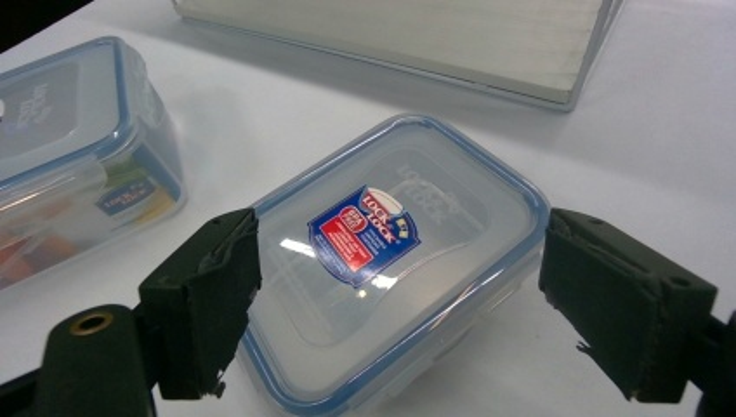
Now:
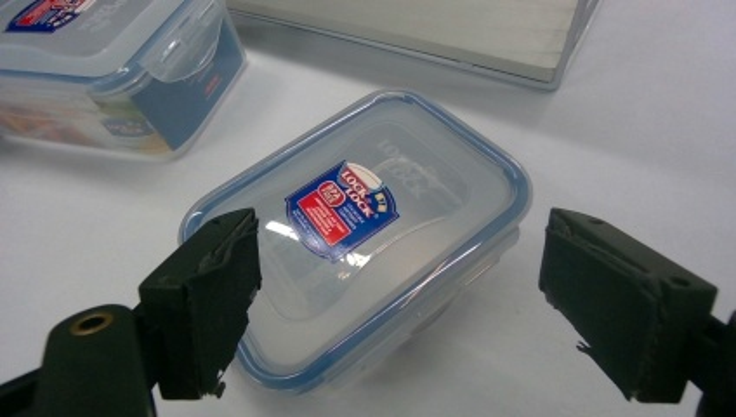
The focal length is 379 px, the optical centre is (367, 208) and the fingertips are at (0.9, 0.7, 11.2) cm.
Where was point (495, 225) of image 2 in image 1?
[517, 251]
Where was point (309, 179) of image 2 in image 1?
[331, 204]
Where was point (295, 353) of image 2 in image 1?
[320, 380]
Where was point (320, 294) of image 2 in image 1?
[343, 320]
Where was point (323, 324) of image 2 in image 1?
[347, 350]
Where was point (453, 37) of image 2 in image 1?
[468, 59]
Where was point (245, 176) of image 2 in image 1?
[267, 200]
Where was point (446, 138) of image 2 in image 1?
[466, 163]
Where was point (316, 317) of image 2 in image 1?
[340, 343]
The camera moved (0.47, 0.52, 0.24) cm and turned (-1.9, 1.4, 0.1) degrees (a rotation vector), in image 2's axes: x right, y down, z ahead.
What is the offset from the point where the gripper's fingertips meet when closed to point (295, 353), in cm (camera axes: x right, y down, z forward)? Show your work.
Same point in image 1: (320, 380)
Lens distortion: small
Without the rotation = (320, 380) rotated by (1.9, -1.4, -0.1) degrees = (312, 366)
Shift in x = 312 - 295 = 17 px
Pixels from centre = 312 - 367 = -55 px
Depth = (focal length * move right - pixels from centre * move ahead) / shift = (379 * 0.47 - (-55) * 0.24) / 17 = (178.13 - (-13.2)) / 17 = 191.33 / 17 = 11.3 cm
Right of the camera = (x - centre x) * depth / focal length = (295 - 367) * 11.3 / 379 = -2.1 cm
Down from the camera = (y - centre y) * depth / focal length = (353 - 208) * 11.3 / 379 = 4.3 cm
From the fingertips = (right, down, depth) - fingertips = (-2.1, 4.3, 11.3) - (0.9, 0.7, 11.2) = (-3.0, 3.6, 0.1) cm
Is that point where the fingertips would close? no
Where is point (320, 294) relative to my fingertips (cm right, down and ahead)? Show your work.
Same point in image 1: (343, 320)
Lens distortion: small
Without the rotation = (343, 320) rotated by (1.9, -1.4, -0.1) degrees = (334, 307)
Shift in x = 334 - 320 = 14 px
Pixels from centre = 334 - 367 = -33 px
Depth = (focal length * move right - pixels from centre * move ahead) / shift = (379 * 0.47 - (-33) * 0.24) / 14 = (178.13 - (-7.92)) / 14 = 186.05 / 14 = 13.3 cm
Right of the camera = (x - centre x) * depth / focal length = (320 - 367) * 13.3 / 379 = -1.6 cm
Down from the camera = (y - centre y) * depth / focal length = (294 - 208) * 13.3 / 379 = 3.0 cm
From the fingertips = (right, down, depth) - fingertips = (-1.6, 3.0, 13.3) - (0.9, 0.7, 11.2) = (-2.5, 2.3, 2.1) cm
Is that point where the fingertips would close? no
